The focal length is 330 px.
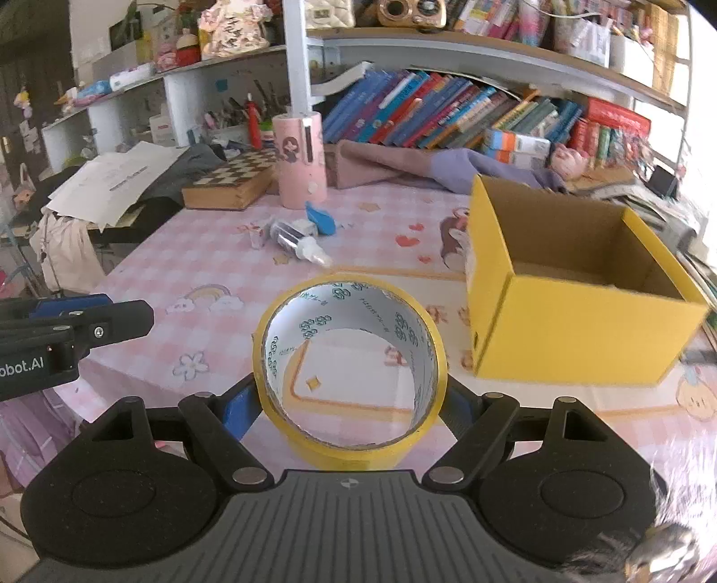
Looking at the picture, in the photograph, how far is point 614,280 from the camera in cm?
36.1

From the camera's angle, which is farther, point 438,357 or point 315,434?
point 315,434

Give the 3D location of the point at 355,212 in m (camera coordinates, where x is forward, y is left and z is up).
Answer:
(0.550, -0.013, 0.144)

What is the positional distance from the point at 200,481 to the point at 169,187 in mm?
713

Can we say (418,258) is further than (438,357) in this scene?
Yes

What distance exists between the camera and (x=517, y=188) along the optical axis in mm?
362

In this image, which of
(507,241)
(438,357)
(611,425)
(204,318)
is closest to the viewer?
(438,357)

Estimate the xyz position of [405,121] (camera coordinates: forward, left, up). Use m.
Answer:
(0.685, -0.133, 0.406)

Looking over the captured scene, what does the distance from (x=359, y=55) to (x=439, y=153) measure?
1.482 feet

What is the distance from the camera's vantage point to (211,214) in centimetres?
57.7

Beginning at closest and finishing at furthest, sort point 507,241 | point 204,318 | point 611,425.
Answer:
point 611,425, point 204,318, point 507,241

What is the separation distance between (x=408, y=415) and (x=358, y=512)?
0.230 metres

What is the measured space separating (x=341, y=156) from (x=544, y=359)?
1.781ft

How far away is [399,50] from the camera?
2.366 ft

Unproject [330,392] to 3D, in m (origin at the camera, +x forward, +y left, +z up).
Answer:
(0.285, 0.015, -0.082)

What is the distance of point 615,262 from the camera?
359mm

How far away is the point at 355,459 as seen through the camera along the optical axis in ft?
0.317

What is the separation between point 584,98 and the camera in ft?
1.833

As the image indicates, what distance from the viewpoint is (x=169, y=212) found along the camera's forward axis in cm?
62.1

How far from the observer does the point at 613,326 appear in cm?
21.4

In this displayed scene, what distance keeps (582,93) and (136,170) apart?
45.14 inches

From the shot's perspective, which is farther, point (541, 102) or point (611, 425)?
point (541, 102)

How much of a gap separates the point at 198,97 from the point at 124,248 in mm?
559
